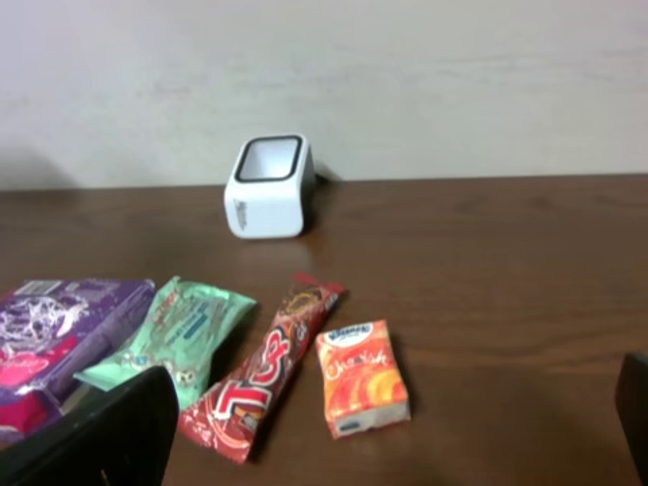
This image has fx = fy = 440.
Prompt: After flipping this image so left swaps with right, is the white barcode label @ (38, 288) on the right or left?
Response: Right

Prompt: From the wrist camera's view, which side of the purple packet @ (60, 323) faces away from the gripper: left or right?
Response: Left

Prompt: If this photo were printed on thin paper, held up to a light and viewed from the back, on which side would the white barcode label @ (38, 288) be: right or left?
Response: Right

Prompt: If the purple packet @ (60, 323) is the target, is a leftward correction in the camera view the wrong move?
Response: No

